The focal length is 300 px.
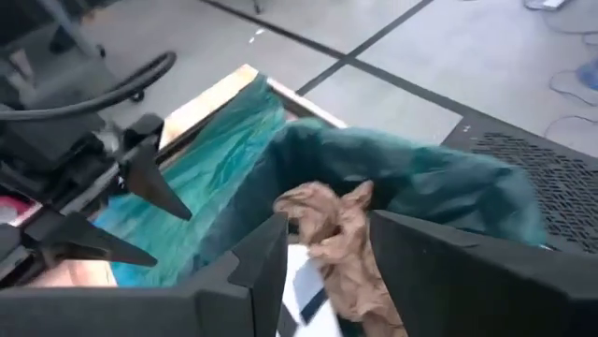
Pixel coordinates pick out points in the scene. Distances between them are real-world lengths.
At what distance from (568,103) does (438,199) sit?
167.9 centimetres

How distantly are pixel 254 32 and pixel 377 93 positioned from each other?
1.341 m

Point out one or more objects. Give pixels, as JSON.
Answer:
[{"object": "crumpled brown paper", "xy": [321, 211]}]

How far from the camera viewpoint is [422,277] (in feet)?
0.231

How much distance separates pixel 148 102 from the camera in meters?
2.232

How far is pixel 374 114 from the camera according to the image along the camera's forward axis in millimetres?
1651

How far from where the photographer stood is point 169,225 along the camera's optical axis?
481mm

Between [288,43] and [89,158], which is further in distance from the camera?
[288,43]

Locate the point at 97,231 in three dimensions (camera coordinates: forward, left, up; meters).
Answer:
(0.234, 0.158, -0.048)

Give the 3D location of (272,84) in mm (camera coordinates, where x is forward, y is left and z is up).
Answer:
(675, 62, 192)

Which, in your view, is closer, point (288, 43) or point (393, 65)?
point (393, 65)

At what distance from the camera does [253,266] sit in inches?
2.55

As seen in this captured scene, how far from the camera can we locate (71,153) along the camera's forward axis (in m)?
0.231

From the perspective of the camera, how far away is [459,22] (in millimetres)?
1941

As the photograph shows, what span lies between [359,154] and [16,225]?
0.831 ft

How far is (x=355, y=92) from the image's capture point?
5.877 feet

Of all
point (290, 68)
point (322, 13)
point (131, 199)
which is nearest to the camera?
point (131, 199)

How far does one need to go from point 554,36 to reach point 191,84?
2.318 metres
